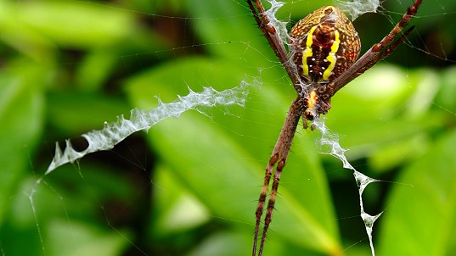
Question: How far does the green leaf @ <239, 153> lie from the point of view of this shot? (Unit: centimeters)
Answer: 13.8 centimeters

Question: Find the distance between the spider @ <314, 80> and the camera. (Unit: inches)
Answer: 5.7 inches

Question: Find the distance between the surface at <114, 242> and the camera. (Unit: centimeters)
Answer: 14.8 centimeters

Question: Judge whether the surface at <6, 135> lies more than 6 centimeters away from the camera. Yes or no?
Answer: Yes

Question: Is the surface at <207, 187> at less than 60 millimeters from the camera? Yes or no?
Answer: No

